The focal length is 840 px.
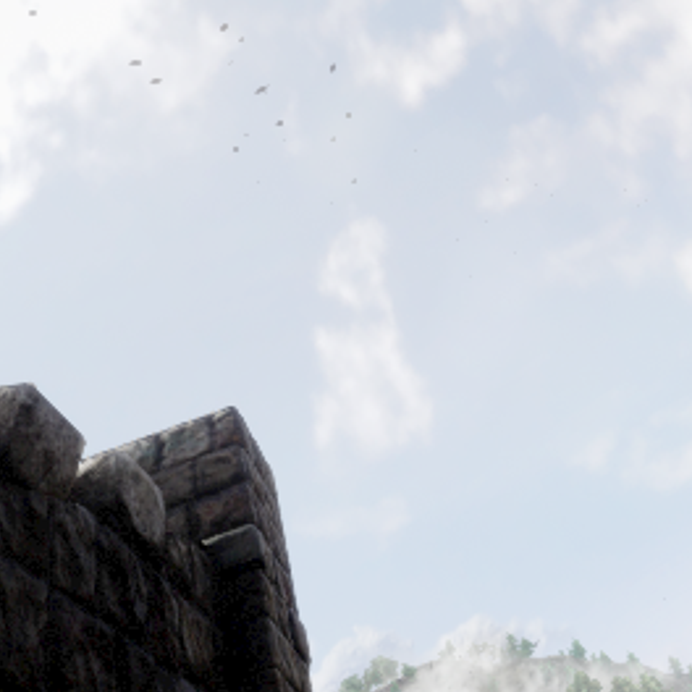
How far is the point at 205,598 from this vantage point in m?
5.92

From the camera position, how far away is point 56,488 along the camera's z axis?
4038mm

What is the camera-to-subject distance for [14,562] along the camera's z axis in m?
3.52

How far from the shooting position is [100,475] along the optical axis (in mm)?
4851

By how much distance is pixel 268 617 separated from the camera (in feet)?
20.5

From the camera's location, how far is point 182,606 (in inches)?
213

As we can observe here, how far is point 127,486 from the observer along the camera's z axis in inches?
191

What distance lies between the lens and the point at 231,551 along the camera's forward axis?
6412 millimetres

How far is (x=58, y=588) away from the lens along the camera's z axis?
151 inches
